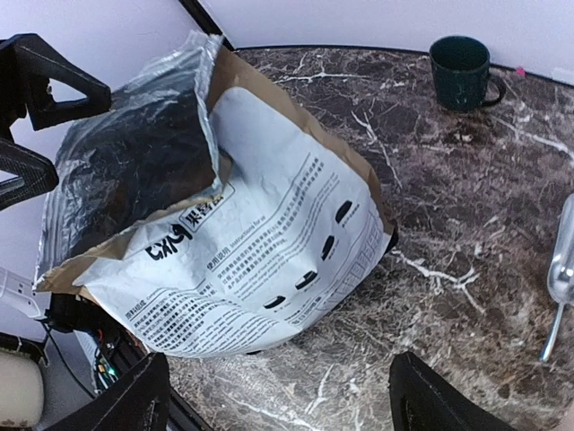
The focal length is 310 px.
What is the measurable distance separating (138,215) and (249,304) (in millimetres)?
101

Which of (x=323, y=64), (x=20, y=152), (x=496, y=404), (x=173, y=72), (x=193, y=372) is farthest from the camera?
(x=323, y=64)

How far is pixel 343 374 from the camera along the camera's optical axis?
324 mm

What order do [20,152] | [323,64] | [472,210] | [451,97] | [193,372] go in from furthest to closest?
[323,64] > [193,372] > [451,97] > [472,210] > [20,152]

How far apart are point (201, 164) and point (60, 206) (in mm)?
123

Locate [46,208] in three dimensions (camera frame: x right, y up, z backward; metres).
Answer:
(-0.175, 0.005, -0.186)

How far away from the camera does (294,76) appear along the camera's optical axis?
0.592 m

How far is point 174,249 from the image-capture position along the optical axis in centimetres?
19.1

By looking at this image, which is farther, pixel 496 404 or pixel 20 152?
pixel 496 404

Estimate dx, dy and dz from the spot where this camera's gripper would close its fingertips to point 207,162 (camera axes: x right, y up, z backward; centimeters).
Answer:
(-3.7, 7.9, -6.1)

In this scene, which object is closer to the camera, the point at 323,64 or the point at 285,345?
the point at 285,345

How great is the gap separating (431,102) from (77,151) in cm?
47.0

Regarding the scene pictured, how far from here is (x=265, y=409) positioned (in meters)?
0.343

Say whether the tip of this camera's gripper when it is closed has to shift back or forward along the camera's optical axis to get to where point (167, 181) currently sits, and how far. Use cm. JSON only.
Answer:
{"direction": "forward", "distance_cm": 6.8}

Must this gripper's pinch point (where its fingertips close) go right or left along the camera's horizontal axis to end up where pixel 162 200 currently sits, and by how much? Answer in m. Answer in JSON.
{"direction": "left", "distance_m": 0.063}

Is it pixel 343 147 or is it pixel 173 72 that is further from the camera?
pixel 343 147

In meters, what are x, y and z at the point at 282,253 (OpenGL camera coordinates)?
(0.002, -0.024, -0.198)

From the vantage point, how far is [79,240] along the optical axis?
0.174m

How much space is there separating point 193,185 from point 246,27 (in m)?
0.718

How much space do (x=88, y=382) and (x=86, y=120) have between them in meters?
0.586

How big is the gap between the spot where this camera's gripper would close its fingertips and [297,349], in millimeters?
295

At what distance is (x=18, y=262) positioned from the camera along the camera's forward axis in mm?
554

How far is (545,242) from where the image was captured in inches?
10.67

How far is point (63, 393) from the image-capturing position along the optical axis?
524 mm

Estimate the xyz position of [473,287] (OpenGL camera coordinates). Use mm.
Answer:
(223, -82, -298)

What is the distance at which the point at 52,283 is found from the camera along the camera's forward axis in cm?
17.4

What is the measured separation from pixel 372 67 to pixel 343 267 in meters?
0.435
